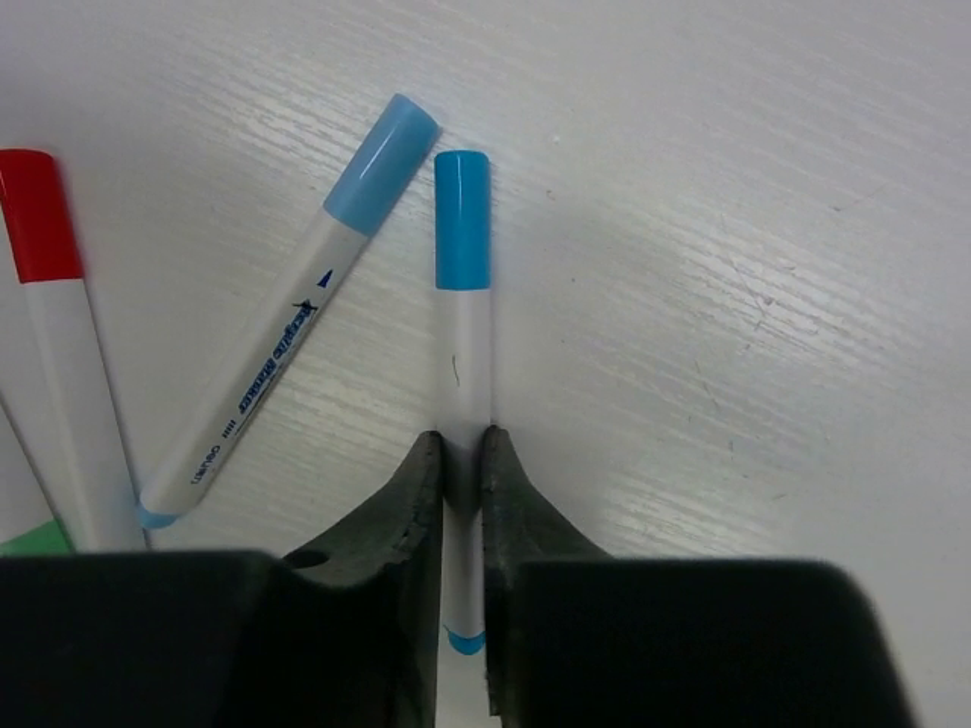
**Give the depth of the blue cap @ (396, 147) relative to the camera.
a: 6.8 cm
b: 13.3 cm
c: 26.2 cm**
b

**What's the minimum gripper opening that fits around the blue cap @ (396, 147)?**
1.3 cm.

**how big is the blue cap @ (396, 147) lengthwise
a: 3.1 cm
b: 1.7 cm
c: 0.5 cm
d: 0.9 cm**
a

